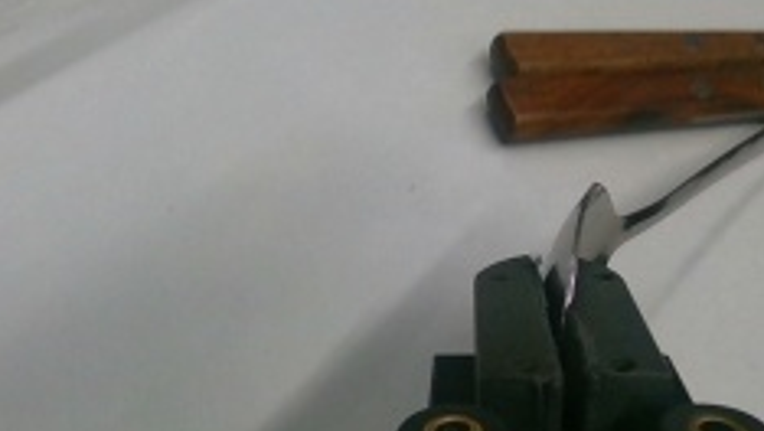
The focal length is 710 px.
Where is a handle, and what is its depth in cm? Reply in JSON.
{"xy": [579, 102], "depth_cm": 18.7}
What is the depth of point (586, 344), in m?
0.085
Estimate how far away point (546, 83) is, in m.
0.187
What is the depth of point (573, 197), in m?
0.181
